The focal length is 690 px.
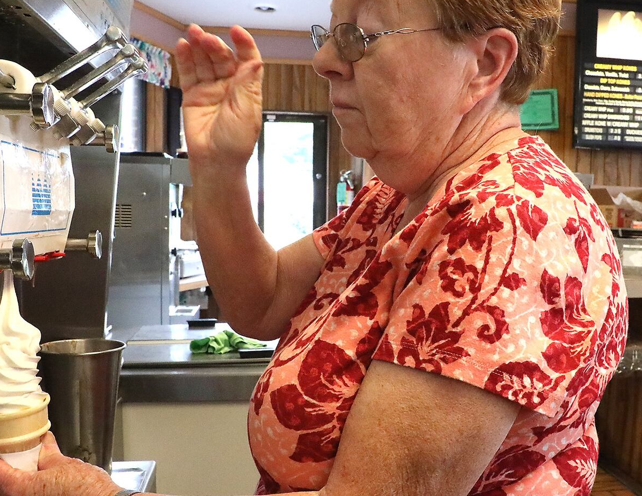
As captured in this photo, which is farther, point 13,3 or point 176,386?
point 176,386

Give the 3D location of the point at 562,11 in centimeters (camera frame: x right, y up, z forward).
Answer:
(30, 30, 89)

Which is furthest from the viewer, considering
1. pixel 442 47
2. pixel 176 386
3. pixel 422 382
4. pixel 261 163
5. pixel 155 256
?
pixel 261 163

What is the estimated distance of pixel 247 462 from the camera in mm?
1702

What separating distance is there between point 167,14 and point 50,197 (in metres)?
4.99

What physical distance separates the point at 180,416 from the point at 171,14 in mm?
4512

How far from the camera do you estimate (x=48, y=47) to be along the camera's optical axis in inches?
37.2

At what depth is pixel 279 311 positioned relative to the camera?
1.18 m

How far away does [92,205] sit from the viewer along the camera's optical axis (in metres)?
1.27

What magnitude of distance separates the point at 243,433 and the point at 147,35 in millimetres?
4293

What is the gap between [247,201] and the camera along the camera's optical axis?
1128 mm

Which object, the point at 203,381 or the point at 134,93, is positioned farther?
the point at 134,93

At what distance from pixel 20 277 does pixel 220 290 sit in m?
0.48

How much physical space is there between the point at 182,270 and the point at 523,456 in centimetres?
381

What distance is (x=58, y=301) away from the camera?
4.14ft

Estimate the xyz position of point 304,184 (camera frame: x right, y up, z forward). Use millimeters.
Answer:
(-157, 586, 6344)

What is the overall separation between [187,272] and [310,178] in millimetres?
2117

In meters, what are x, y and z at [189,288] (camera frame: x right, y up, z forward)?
(-0.83, -0.25, 4.28)

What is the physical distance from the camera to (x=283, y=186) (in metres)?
6.32

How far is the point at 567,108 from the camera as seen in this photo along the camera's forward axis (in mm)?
5224

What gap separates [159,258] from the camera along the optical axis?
9.56 ft

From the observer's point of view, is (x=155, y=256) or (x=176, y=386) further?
(x=155, y=256)

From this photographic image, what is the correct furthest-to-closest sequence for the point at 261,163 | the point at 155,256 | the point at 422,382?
the point at 261,163
the point at 155,256
the point at 422,382
